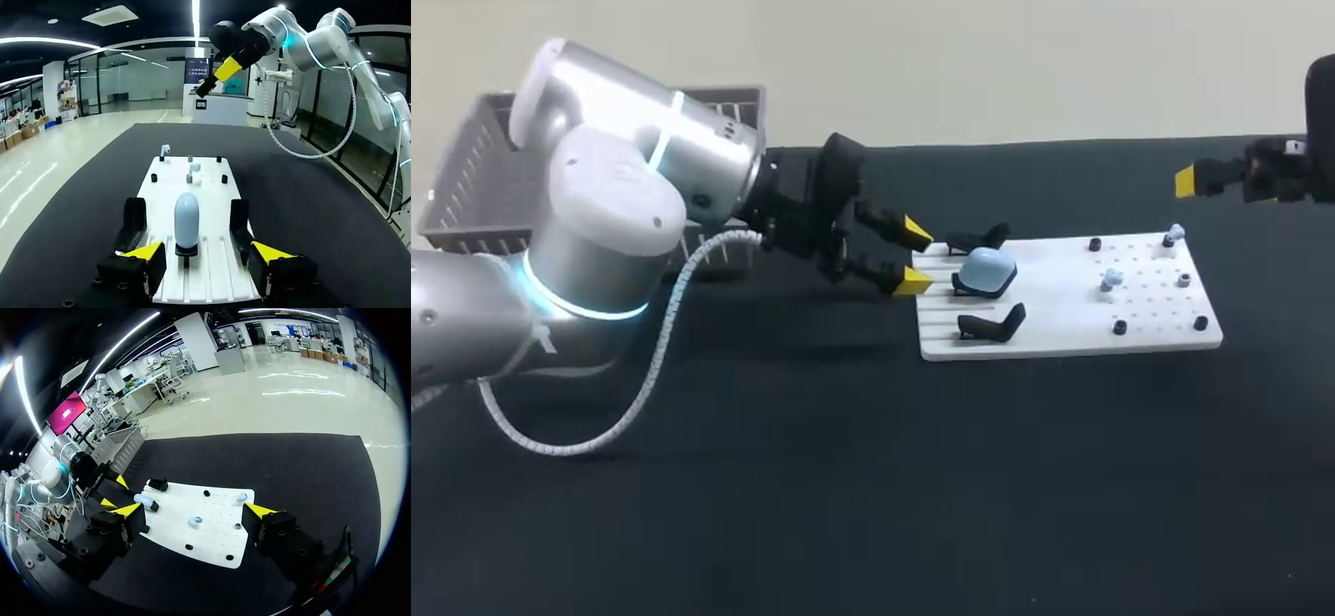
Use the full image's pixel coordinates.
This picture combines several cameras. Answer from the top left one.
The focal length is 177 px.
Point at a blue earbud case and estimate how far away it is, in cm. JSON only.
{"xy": [187, 221], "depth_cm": 14.9}
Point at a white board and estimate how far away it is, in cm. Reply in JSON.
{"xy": [215, 283], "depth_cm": 14.4}
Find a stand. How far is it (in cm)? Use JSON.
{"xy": [187, 258], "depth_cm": 16.3}
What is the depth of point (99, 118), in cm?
393.7
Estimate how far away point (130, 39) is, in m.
3.58
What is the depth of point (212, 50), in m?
3.97
